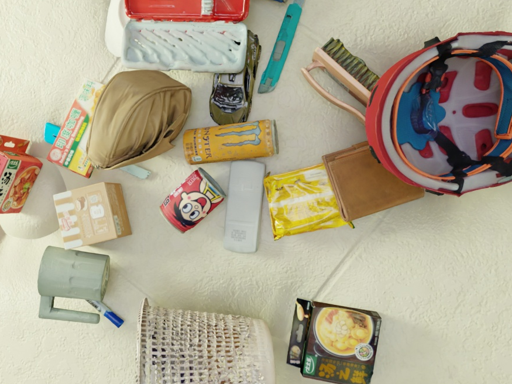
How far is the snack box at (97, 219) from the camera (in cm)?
89.4
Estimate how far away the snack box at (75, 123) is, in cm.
90.7
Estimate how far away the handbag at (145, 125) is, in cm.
81.1
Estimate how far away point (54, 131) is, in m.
0.92
